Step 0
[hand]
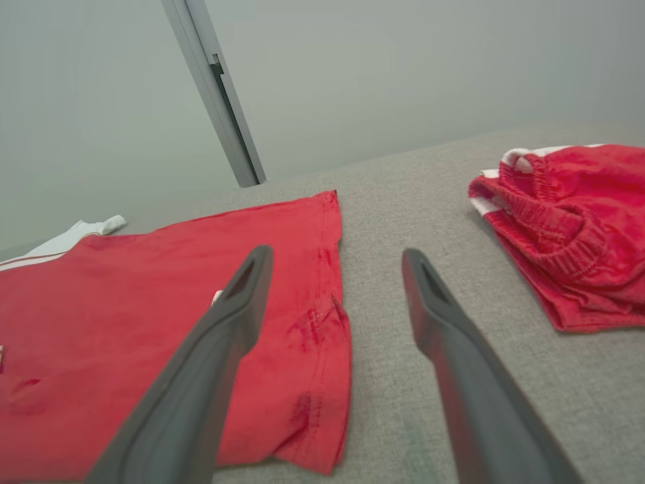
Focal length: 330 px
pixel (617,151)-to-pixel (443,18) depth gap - 327 mm
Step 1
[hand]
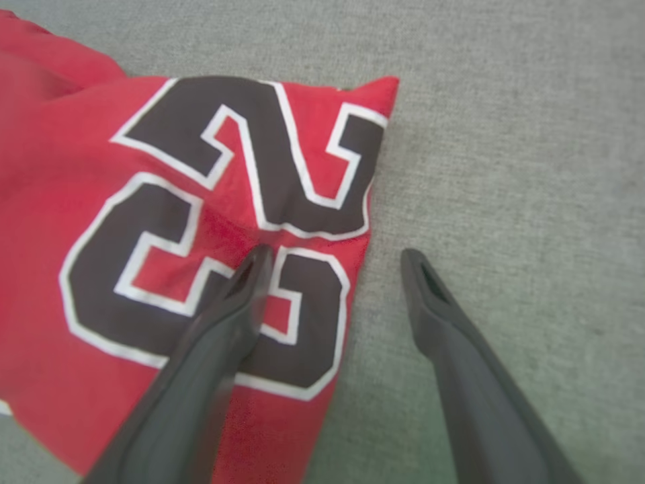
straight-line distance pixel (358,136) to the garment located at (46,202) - 94 mm
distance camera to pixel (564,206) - 94 mm
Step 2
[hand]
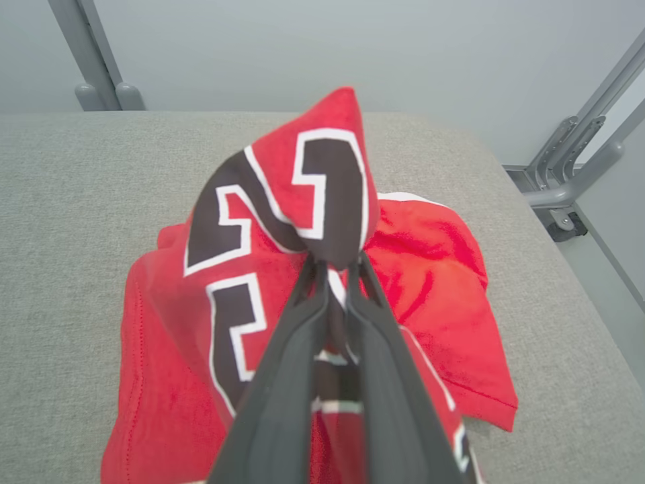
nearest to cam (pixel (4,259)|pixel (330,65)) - pixel (4,259)
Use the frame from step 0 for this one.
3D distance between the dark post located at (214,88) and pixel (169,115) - 105 mm
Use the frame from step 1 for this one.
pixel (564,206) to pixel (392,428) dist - 84 mm
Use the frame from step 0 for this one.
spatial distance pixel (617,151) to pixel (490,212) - 106 mm
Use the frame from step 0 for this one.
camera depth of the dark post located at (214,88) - 632 mm
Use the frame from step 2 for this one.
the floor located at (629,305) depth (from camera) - 626 mm
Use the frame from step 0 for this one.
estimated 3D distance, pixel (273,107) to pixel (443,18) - 345 mm
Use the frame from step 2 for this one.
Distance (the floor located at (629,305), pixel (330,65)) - 770 mm
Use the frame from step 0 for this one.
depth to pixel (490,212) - 233 mm
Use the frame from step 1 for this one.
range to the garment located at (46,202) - 99 mm
